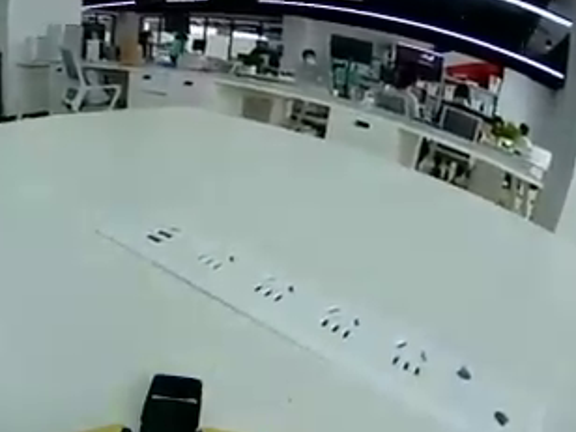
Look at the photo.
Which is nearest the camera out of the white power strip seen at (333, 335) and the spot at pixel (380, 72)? the white power strip seen at (333, 335)
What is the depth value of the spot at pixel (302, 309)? about 20.5 centimetres
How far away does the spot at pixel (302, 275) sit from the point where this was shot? about 23.8 centimetres
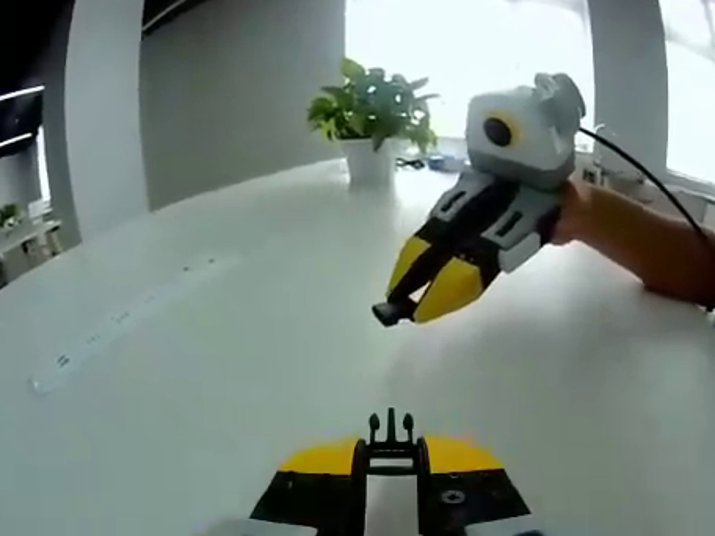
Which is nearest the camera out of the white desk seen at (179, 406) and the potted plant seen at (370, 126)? the white desk
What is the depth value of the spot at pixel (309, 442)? about 15.6 centimetres
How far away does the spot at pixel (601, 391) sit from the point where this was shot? about 16.2 centimetres
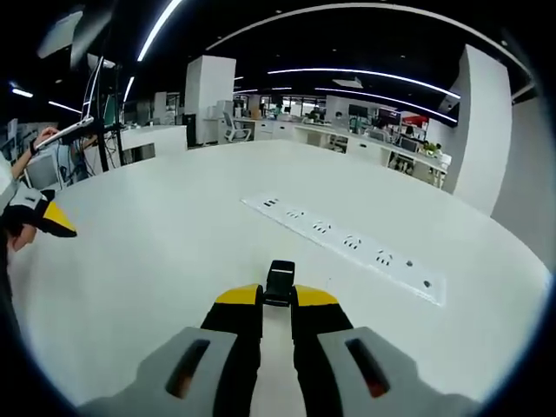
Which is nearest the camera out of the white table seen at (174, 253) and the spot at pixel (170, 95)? the white table seen at (174, 253)
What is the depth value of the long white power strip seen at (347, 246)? about 18.6 centimetres
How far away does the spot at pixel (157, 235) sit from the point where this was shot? about 17.3 centimetres
